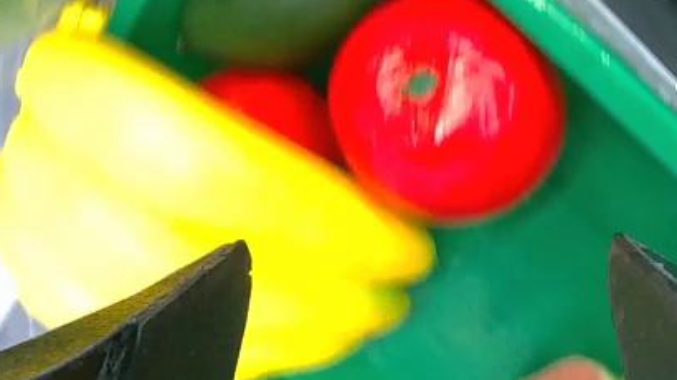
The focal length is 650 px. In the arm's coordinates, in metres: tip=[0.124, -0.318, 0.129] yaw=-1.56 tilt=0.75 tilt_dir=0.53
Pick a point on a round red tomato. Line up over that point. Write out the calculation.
Round red tomato: pixel (446, 99)
Spot straight below the gripper: (508, 194)
Gap right in the picture ≈ -0.014 m
Gap up in the picture ≈ 0.030 m
Picture right, in the arm's axes = (cos(yaw), sin(yaw)) = (cos(-1.56), sin(-1.56)) = (0.011, -1.000)
Picture up, in the arm's axes = (-sin(yaw), cos(yaw)) = (1.000, 0.011)
Move = gap right · picture right + gap up · picture up = -0.014 · (0.011, -1.000) + 0.030 · (1.000, 0.011) = (0.030, 0.014) m
Goal = tip + move = (0.124, -0.318) + (0.030, 0.014) = (0.154, -0.304) m
Length of the move = √(0.030² + 0.014²) = 0.033 m
Lined up already (within 0.02 m)? 0.033 ≥ 0.02, so no
